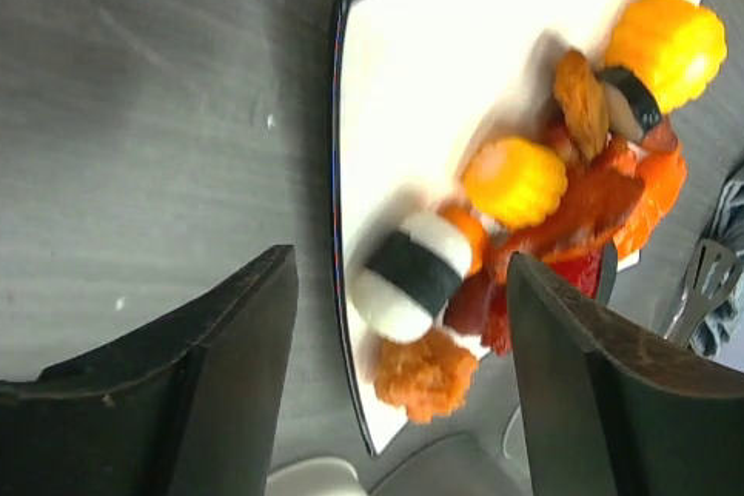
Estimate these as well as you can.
**Would the tool's pointing direction hit within 3.2cm of the white plate located at x=447, y=50?
A) No B) Yes**
B

**What is the depth gap between the gripper fingertips and the food located at x=424, y=376, along the approach direction only?
A) 1.3cm B) 2.5cm**
A

**From the fingertips, how far forward (along the gripper axis) is the white plate located at x=447, y=50?
A) 8.8cm B) 2.2cm C) 4.4cm**
A

**Estimate how far the food located at x=424, y=376 sits to the left or right of the gripper tips. In centimeters, please.**
0.9cm to the right

